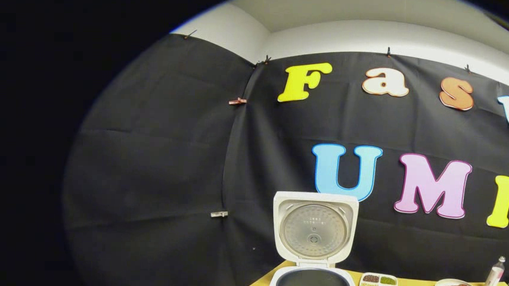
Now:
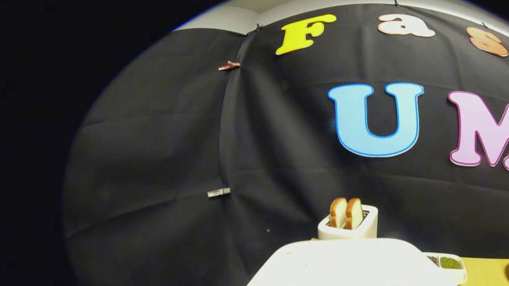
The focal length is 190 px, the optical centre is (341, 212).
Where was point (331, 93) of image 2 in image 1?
[314, 149]
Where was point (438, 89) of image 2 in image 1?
[394, 152]
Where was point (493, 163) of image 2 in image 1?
[427, 211]
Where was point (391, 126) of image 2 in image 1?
[354, 180]
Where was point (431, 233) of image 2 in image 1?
[377, 259]
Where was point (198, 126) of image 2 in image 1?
[209, 157]
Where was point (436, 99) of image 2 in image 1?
[390, 161]
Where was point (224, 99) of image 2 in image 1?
[231, 136]
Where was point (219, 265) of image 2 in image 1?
[211, 271]
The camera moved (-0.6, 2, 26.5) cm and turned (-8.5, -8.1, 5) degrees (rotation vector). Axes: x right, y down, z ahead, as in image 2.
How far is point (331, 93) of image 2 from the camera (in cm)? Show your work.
In image 1: (314, 149)
Lens distortion: too large to triangulate
Estimated depth ≈ 54.5 cm
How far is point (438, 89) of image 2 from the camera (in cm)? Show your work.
In image 1: (394, 152)
Lens distortion: too large to triangulate
Estimated depth ≈ 43.7 cm
